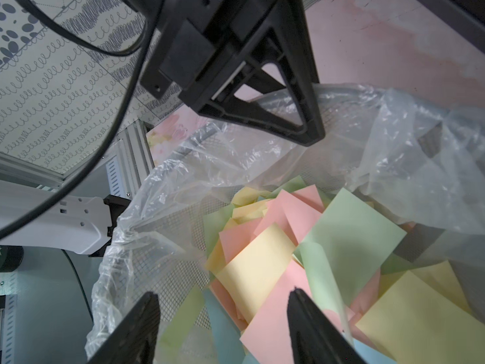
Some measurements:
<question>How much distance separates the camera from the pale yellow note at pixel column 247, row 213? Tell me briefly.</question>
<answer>Maybe 225 mm.</answer>
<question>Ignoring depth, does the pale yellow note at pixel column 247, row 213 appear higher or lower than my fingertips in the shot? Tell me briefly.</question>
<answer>The pale yellow note at pixel column 247, row 213 is higher in the shot.</answer>
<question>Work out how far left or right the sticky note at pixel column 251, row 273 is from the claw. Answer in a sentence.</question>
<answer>I'd say 26 mm to the right.</answer>
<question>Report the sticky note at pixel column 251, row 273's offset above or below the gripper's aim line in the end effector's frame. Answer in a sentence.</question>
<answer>For the arm to point straight at the sticky note at pixel column 251, row 273, its up/down shift in gripper coordinates is 70 mm down.</answer>
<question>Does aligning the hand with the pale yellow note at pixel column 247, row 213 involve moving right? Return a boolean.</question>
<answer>true</answer>
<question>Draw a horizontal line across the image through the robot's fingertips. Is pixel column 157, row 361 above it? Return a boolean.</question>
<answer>False.</answer>
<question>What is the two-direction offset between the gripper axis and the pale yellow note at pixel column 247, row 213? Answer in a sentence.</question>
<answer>Go 25 mm to the right and 45 mm down.</answer>
